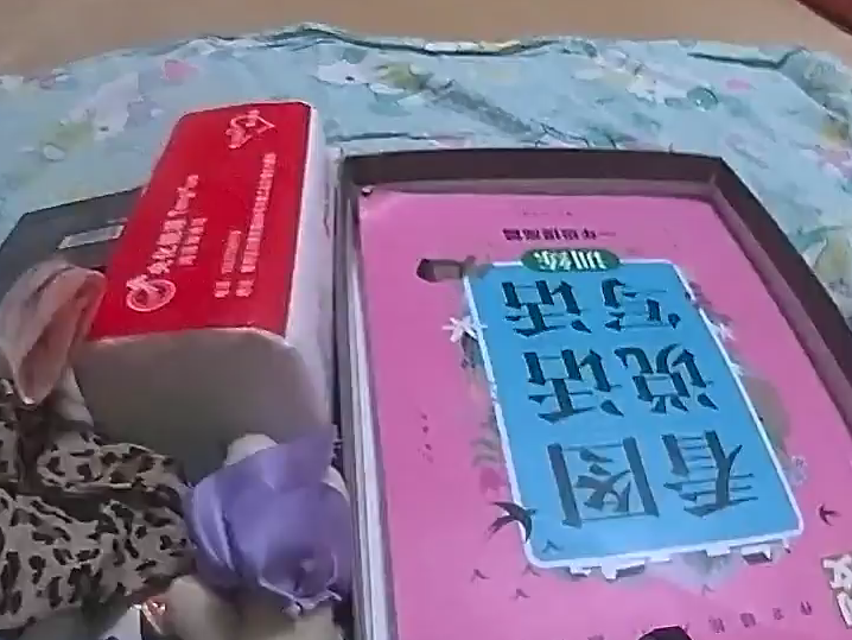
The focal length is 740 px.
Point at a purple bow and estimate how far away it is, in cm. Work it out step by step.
Location: (271, 521)
Endpoints: (254, 453), (287, 607)
Size in the image = √((287 - 254)² + (607 - 453)²) = 157 px
Physical size ≈ 4.1 cm
Depth = focal length · physical size / size in the image = 740 · 4.1 / 157 = 19.3 cm
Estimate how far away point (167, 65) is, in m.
0.574
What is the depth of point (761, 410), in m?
0.278
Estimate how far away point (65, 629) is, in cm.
18.6
